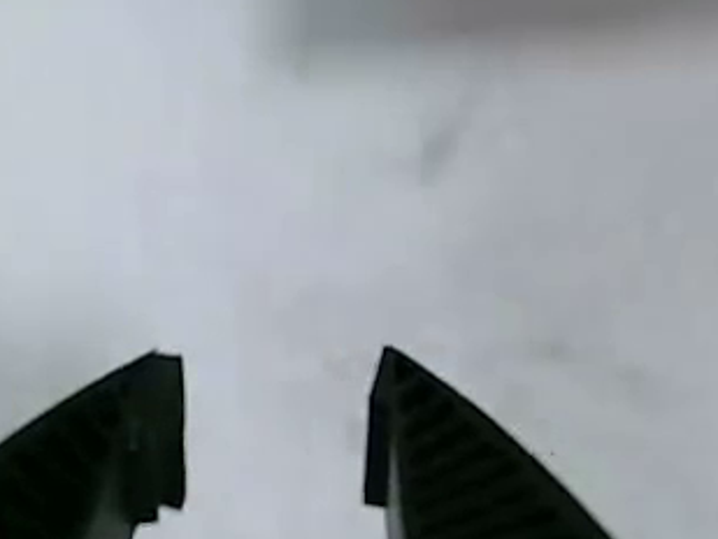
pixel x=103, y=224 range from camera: 8.0 in.
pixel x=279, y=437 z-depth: 7.5 in.
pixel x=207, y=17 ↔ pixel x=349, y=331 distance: 2.9 in.
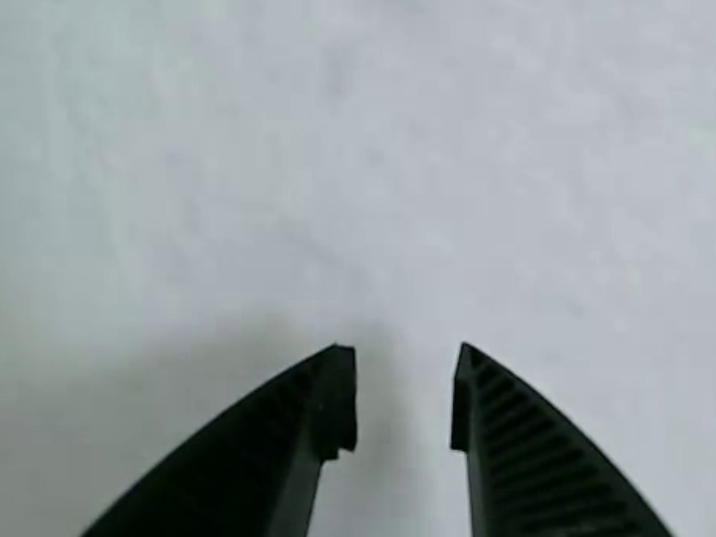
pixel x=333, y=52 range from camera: 6.1 in.
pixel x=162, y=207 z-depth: 6.0 in.
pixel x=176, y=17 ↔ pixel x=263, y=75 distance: 0.9 in.
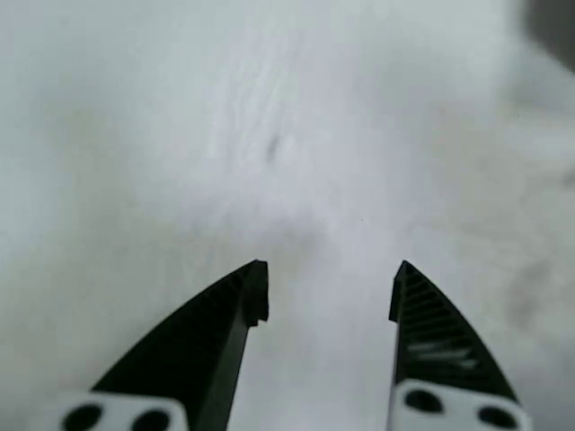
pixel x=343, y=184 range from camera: 6.7 in.
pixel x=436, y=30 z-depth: 7.3 in.
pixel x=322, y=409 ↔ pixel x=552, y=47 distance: 7.2 in.
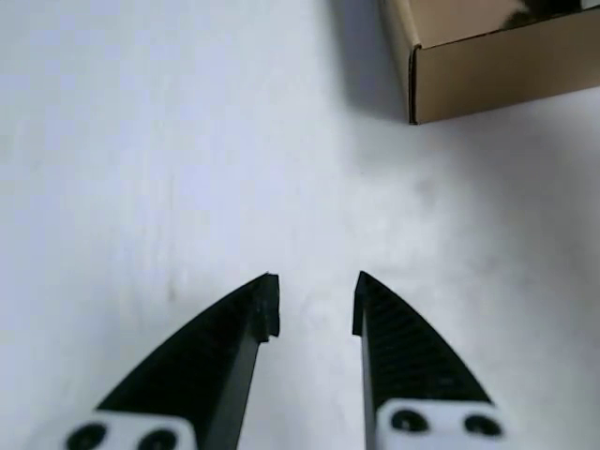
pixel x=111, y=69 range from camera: 11.0 in.
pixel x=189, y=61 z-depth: 10.5 in.
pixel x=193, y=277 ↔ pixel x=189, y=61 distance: 5.6 in.
